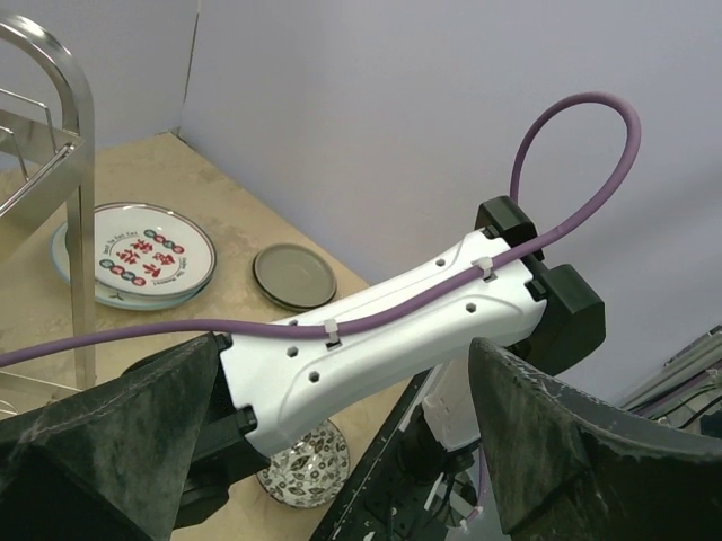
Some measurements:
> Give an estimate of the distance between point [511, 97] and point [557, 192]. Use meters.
0.154m
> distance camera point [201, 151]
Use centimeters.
96.0cm
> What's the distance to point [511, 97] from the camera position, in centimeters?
62.7cm
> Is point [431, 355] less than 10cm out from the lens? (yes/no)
No
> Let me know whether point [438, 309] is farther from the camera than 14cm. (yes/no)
Yes
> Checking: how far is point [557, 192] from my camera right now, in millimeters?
649mm
